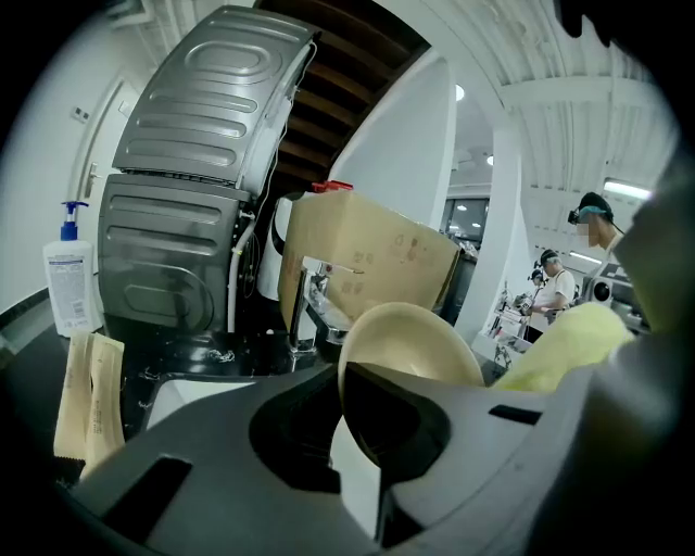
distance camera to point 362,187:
51.4 in
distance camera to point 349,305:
15.8 in
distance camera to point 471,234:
139.0 in
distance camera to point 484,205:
127.4 in
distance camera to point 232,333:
10.1 in
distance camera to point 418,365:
5.4 in
